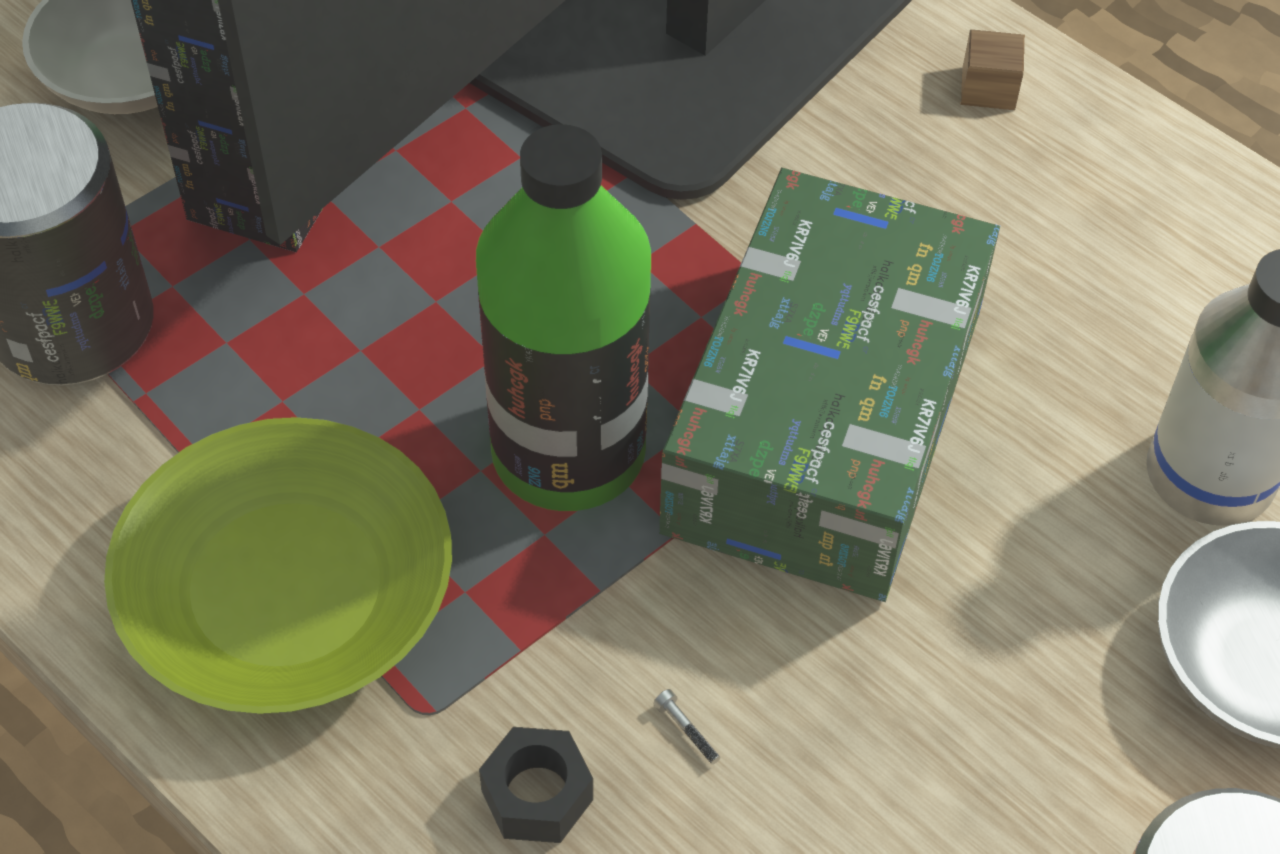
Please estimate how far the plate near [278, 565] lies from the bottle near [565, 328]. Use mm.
177 millimetres.
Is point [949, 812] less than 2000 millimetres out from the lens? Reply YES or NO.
YES.
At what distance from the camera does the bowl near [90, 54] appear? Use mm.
1040 millimetres.
